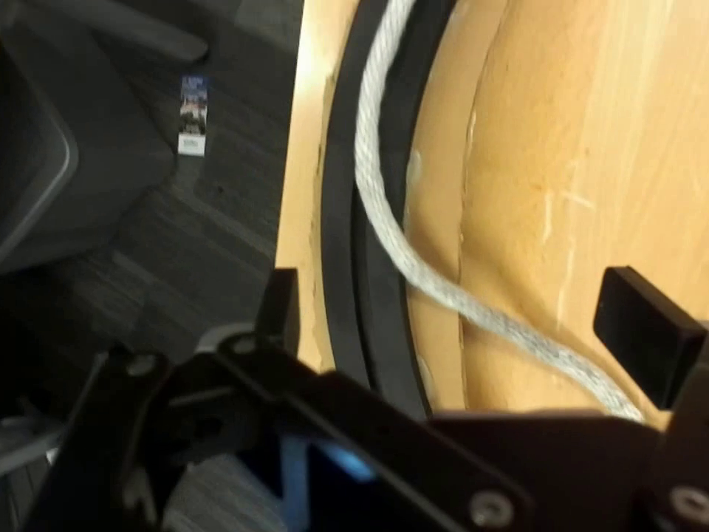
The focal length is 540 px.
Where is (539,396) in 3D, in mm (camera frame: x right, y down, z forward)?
(158, 111, 460)

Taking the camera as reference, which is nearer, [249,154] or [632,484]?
[632,484]

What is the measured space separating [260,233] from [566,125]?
112.7 centimetres

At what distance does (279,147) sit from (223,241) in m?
0.309

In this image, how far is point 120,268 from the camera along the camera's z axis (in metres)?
1.643

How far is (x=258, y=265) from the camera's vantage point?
1487mm

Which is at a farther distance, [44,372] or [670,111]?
[44,372]

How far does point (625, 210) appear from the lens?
42.8cm

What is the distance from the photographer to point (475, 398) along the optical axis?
1.572 ft

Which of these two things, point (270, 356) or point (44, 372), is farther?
point (44, 372)

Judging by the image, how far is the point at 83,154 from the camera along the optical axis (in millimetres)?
1079

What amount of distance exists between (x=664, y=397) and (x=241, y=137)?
1454 mm

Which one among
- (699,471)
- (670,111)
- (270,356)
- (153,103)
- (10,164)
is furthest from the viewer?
(153,103)

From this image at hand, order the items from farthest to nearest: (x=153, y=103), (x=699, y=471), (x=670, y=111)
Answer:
(x=153, y=103), (x=670, y=111), (x=699, y=471)

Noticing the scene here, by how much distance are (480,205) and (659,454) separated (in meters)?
0.406

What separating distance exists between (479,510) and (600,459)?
0.030 meters

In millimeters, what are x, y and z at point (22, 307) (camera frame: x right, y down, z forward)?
(-1086, 137, 1785)

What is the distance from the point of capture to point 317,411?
0.086m

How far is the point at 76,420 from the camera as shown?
9.1 cm

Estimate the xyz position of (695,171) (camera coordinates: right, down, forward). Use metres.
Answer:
(0.260, -0.072, 0.411)

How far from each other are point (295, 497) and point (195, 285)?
1.526 m

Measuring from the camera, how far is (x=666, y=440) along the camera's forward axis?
0.255 feet

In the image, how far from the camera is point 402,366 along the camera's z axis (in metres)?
0.433
